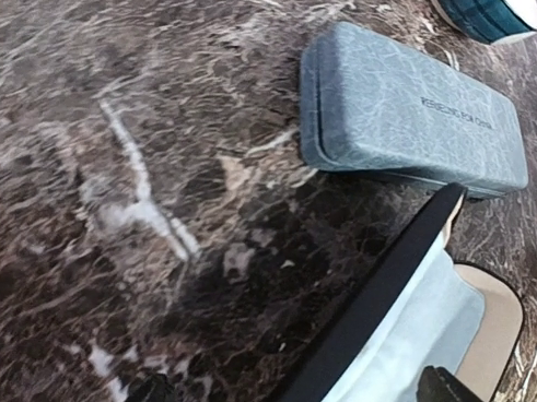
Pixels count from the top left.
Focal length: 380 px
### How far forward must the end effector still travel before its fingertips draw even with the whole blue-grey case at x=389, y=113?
93 mm.

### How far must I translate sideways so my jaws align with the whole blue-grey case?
Right by 39 mm.

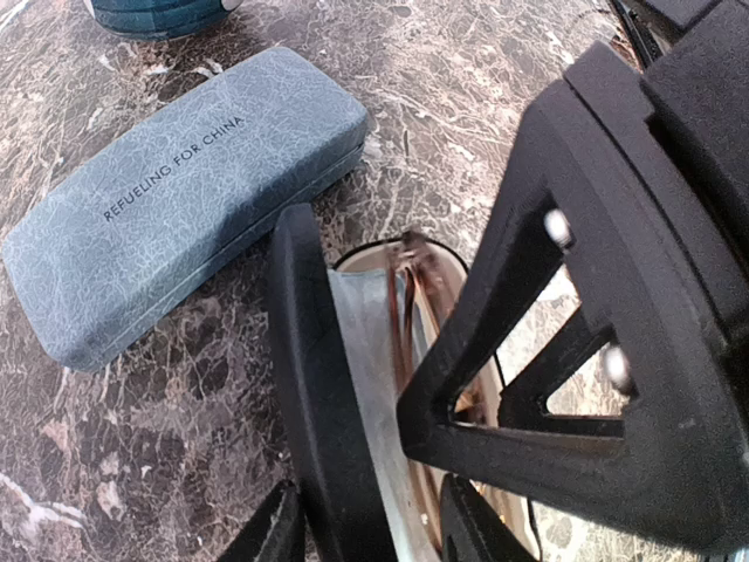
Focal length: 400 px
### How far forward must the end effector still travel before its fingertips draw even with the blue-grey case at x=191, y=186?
75 mm.

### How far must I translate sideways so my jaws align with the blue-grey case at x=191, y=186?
Left by 66 mm.

